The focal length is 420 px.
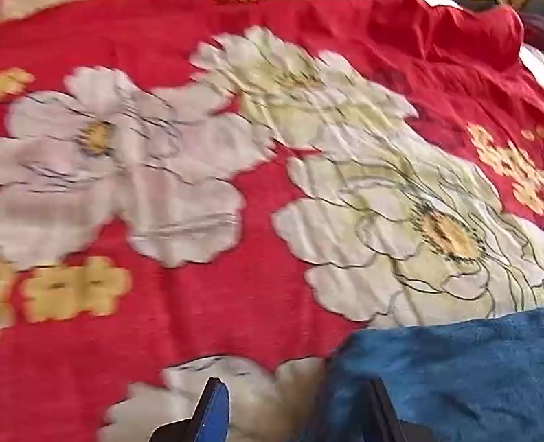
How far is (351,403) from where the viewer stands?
117mm

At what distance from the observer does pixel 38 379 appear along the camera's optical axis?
0.418 feet

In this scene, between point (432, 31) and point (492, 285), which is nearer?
point (492, 285)

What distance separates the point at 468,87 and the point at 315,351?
307mm

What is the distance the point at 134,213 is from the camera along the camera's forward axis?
182 mm

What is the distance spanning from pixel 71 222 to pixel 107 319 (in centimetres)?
5.4

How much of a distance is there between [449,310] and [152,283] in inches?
4.91

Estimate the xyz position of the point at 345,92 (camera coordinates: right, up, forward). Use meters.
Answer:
(0.051, 0.092, 0.290)

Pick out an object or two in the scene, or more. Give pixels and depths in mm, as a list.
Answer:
- red floral blanket (86, 278): 158 mm

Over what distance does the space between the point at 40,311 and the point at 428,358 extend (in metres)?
0.146

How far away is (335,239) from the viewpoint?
188mm

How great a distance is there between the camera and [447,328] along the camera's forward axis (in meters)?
0.147

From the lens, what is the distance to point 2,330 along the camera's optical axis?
0.452ft

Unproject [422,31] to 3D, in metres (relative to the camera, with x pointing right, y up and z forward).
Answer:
(0.149, 0.200, 0.387)

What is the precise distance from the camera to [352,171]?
0.734 feet

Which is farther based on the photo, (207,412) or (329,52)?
(329,52)

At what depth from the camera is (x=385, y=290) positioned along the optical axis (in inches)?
6.76

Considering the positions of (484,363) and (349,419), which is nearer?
(349,419)
